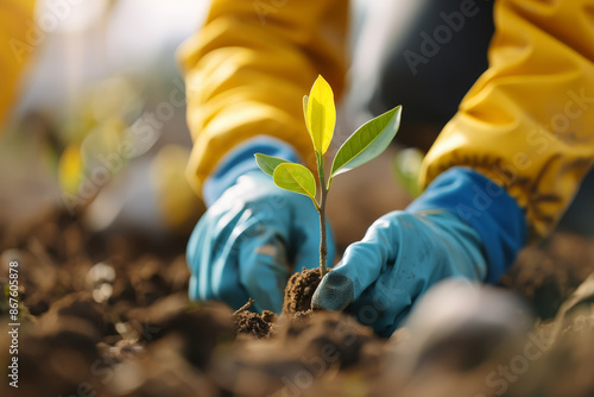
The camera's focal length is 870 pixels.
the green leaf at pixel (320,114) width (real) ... 2.3 centimetres.
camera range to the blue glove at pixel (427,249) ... 81.2 centimetres.
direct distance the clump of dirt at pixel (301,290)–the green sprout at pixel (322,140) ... 13.3 centimetres.
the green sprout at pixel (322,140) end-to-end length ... 14.2 centimetres.
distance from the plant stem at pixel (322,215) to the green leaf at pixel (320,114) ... 8.2 centimetres.
